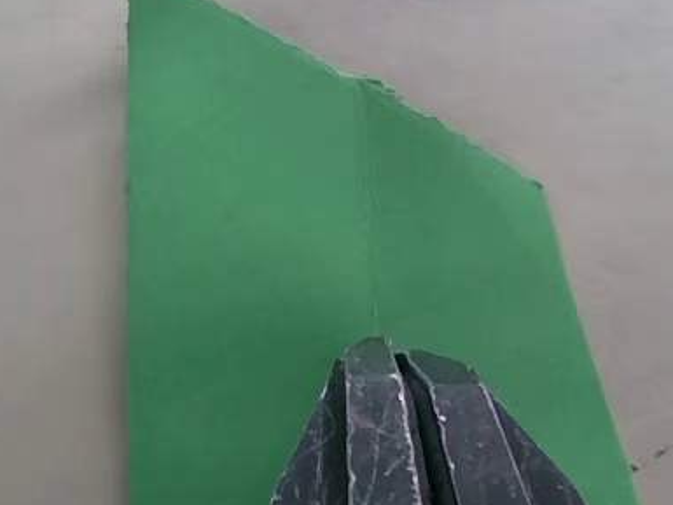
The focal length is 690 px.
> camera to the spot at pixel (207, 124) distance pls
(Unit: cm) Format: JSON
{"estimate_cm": 12.8}
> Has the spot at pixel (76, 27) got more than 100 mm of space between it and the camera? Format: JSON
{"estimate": true}
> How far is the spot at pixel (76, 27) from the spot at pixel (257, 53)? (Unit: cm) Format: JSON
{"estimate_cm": 5.1}
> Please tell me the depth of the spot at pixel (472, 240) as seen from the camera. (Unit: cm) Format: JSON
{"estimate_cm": 11.7}
